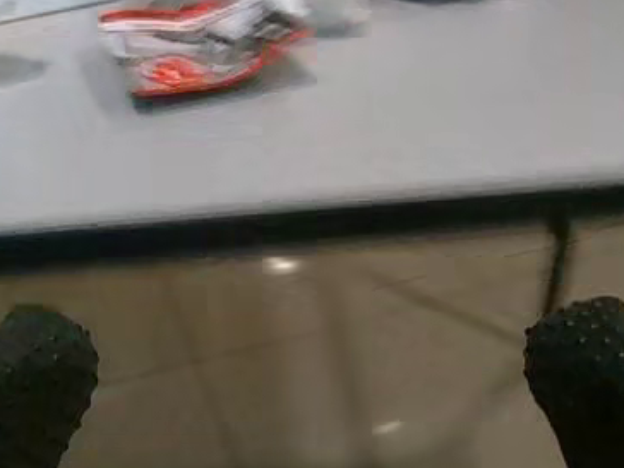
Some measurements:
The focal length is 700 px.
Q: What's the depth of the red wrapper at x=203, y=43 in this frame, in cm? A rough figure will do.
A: 27 cm
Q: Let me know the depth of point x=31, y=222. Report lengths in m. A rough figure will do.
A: 0.19 m
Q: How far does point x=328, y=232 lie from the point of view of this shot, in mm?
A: 201 mm
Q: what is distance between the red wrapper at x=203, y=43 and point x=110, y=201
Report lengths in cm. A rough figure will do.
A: 10 cm
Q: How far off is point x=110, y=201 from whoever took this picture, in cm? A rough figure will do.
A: 19 cm
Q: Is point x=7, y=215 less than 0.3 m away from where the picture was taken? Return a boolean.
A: true
